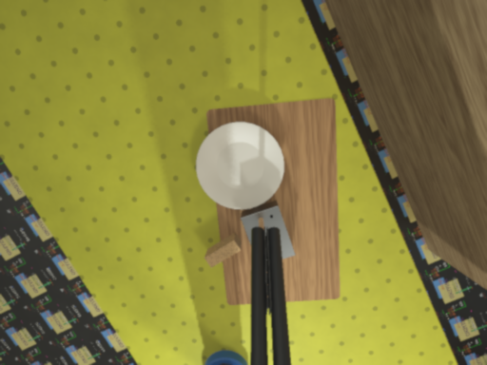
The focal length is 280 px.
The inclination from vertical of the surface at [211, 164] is 63°.
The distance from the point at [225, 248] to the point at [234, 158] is 6.1 in.
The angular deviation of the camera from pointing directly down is 11°.
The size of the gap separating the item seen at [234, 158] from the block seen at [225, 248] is 1.9 in.
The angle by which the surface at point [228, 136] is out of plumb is 63°.
